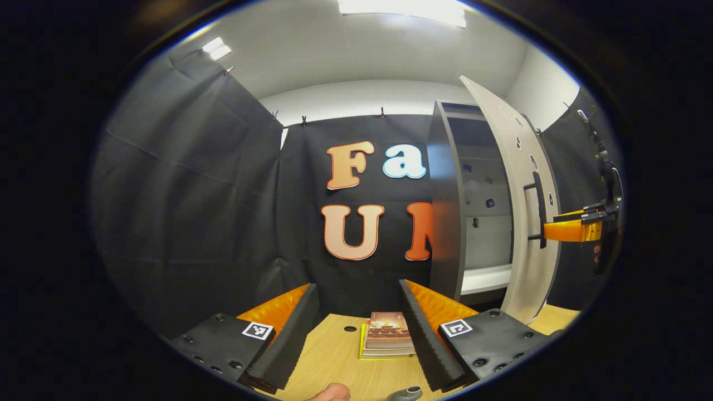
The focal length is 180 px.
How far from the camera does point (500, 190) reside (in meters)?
0.58

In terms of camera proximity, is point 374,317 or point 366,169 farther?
point 366,169

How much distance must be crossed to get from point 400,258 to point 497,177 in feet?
2.02

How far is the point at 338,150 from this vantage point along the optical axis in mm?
970

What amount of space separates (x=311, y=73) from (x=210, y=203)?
7.477 feet

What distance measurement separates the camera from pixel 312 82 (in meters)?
1.92

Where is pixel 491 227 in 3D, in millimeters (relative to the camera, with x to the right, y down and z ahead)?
(551, 119, 561)

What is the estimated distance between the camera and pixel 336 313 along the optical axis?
0.78 m

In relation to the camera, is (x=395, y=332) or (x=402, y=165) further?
(x=402, y=165)

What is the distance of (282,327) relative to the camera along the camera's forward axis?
0.07 meters

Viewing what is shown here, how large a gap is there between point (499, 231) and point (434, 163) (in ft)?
1.42

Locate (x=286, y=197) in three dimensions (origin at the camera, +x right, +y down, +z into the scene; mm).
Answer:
(-382, -26, 933)

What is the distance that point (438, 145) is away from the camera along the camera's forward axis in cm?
54.4

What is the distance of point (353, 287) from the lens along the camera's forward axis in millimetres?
785

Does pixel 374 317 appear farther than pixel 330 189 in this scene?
No

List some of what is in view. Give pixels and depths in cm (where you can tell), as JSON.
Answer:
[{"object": "handle", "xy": [541, 209]}, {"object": "grey cabinet", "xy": [443, 211], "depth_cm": 53.5}, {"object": "wooden table", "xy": [334, 356]}, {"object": "bottle", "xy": [406, 393]}]

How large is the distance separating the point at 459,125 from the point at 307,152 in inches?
33.03

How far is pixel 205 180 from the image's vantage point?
511mm
